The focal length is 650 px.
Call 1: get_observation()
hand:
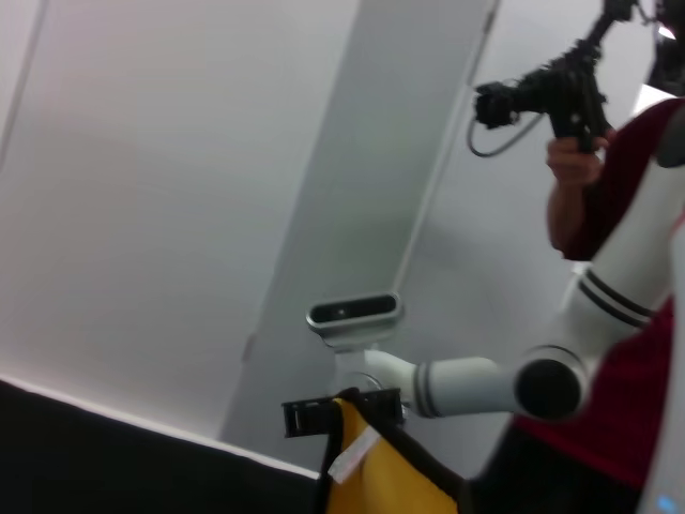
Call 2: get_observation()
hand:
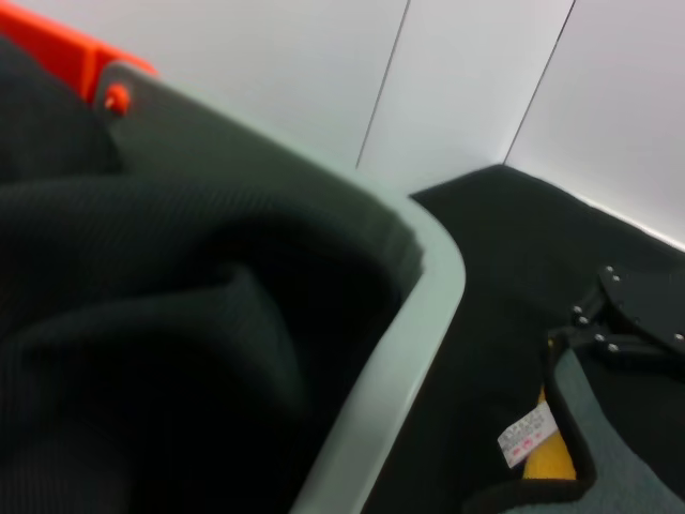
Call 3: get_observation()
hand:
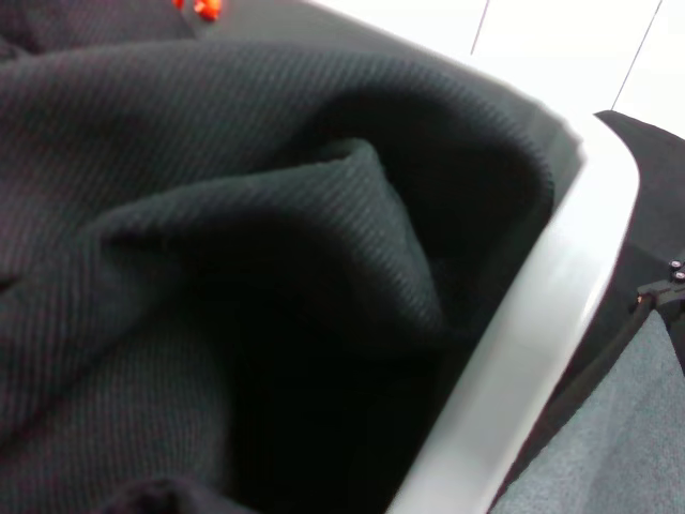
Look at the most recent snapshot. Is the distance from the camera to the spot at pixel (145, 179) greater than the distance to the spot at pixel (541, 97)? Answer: No.
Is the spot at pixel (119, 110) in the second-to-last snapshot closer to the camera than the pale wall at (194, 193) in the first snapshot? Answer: Yes.
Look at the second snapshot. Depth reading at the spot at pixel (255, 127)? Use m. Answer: 0.176
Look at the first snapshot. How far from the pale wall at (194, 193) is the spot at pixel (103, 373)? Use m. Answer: 0.277
